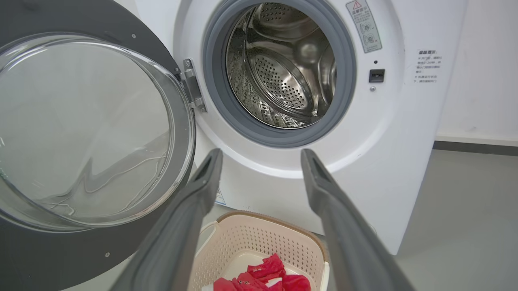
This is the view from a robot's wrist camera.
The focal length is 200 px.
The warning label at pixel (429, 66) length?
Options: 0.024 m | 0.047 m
0.047 m
